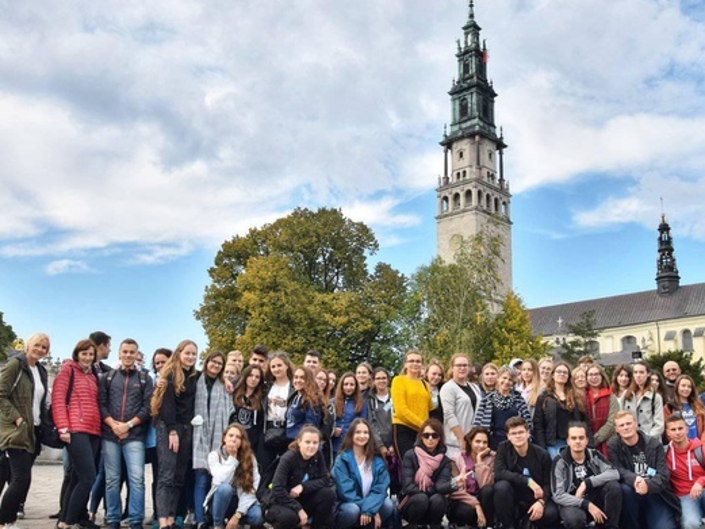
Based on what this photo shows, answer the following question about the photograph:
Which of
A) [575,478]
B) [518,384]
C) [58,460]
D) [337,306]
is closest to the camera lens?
[575,478]

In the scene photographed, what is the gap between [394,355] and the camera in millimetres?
35537

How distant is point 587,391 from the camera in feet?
26.9

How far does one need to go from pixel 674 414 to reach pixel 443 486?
7.86 ft

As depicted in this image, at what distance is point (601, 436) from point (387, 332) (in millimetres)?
27449

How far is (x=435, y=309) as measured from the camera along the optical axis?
36.2 m

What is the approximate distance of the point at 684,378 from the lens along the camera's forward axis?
7952 mm

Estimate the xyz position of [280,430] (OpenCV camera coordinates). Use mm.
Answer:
(-719, 1679, 7457)

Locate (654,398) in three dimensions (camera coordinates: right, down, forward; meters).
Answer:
(3.24, 1.44, 7.78)

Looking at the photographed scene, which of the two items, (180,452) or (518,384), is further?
(518,384)

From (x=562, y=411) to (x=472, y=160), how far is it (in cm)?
6499

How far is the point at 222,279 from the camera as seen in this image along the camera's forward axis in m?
37.9

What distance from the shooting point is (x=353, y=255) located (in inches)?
1514

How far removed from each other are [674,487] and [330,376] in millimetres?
3869

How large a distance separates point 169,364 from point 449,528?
10.9 feet

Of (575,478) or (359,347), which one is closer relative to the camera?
(575,478)

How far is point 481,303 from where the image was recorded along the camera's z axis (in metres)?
36.5

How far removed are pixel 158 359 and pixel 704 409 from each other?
597cm

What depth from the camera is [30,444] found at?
261 inches

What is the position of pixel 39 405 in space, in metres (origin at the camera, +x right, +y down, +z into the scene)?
(-2.97, 1.34, 7.13)

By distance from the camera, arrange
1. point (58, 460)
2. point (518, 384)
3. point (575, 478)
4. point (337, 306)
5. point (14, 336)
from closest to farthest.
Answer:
point (575, 478) < point (518, 384) < point (58, 460) < point (337, 306) < point (14, 336)

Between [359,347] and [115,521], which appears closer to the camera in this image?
[115,521]

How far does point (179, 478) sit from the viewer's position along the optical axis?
7205 mm
